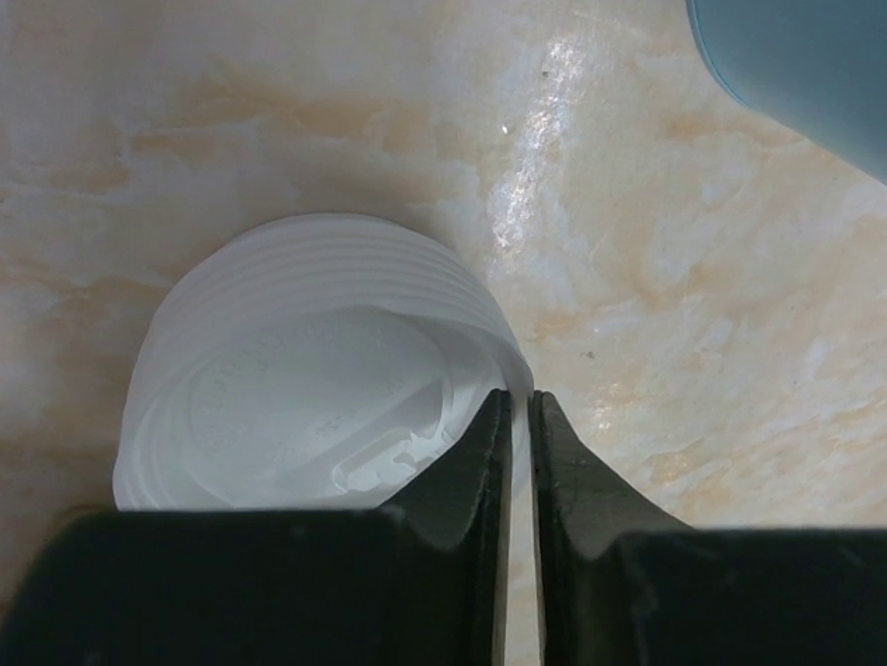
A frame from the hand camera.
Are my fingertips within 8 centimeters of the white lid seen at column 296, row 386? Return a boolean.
True
